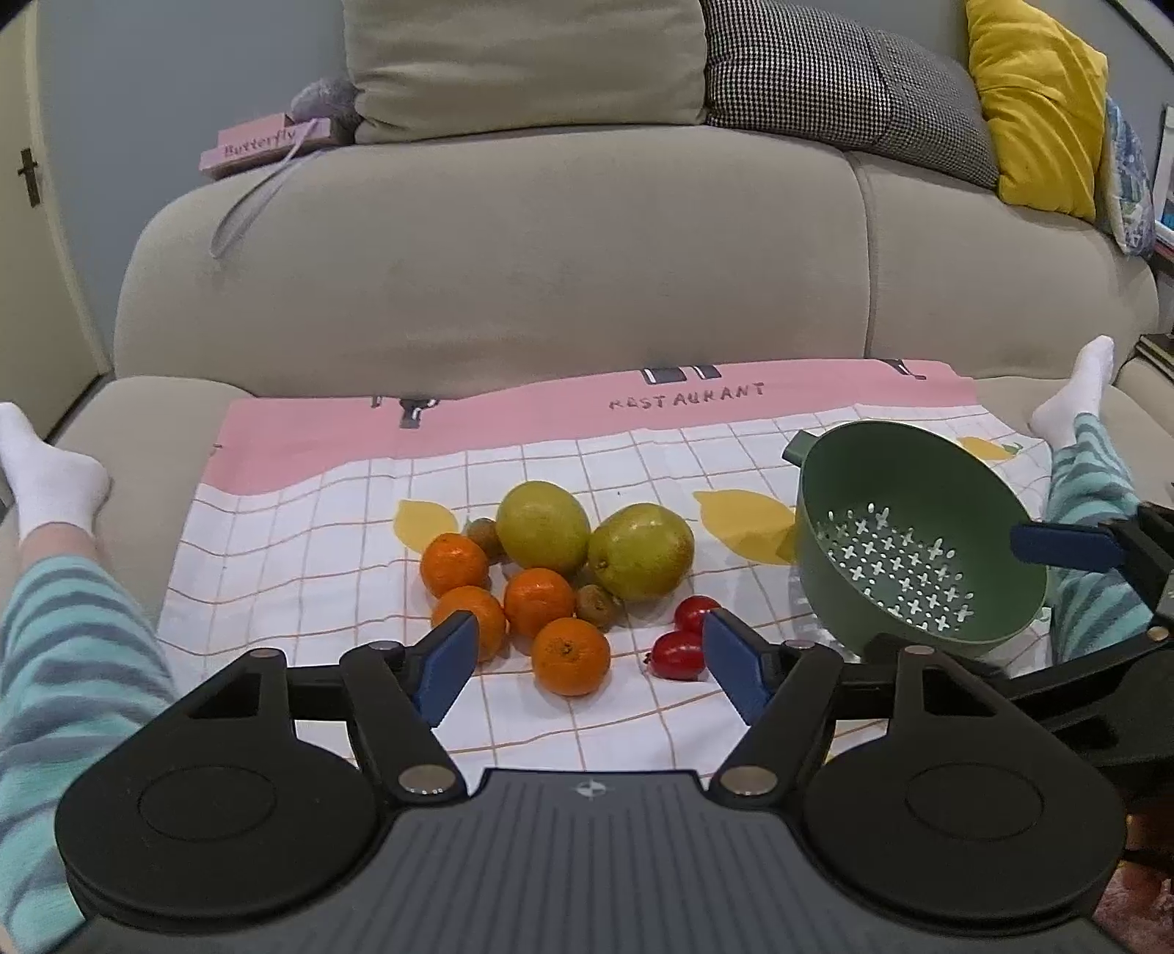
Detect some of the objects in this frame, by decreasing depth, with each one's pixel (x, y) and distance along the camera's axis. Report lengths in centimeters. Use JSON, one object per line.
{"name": "beige sofa", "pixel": [466, 266], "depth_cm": 52.2}
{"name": "black white checkered pillow", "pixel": [800, 71], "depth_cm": 48.8}
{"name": "pink box", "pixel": [268, 125], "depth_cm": 48.5}
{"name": "pink box", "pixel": [221, 161], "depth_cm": 47.3}
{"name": "beige pillow", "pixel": [420, 69], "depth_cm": 44.1}
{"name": "green colander", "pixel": [902, 532], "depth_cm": 39.4}
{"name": "small brown nut", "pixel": [483, 531], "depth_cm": 37.3}
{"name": "white checkered cloth", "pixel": [316, 569], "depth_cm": 37.1}
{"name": "yellow-green round fruit", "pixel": [539, 524], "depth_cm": 34.0}
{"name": "small brown nut", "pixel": [594, 605], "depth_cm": 32.9}
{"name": "yellow-green round fruit", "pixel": [643, 551], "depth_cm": 32.2}
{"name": "red tomato", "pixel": [689, 615], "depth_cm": 32.2}
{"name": "red tomato", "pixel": [676, 654], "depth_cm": 30.1}

